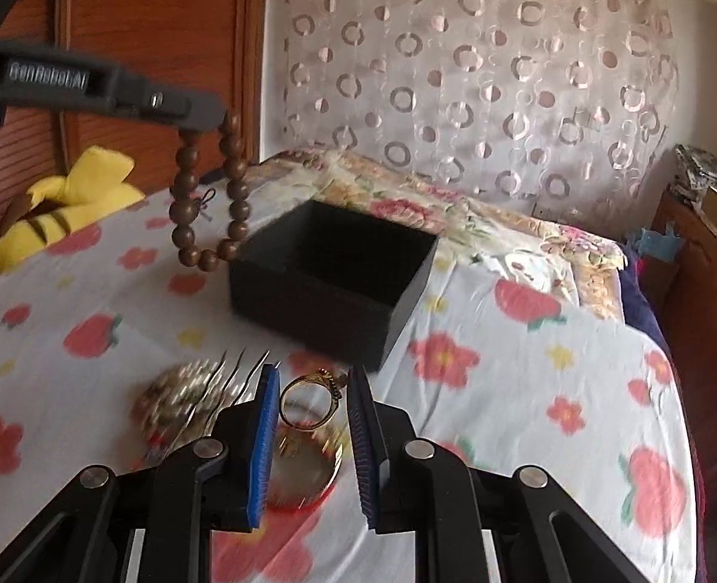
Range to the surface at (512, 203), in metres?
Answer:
1.976 m
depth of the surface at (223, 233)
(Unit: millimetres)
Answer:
389 mm
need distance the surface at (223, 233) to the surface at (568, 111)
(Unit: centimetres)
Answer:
194.6 cm
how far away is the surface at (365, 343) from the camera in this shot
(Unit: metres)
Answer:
0.243 m
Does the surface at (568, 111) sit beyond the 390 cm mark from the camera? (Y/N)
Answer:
N
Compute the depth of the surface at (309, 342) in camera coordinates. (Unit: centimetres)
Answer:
26.4 cm
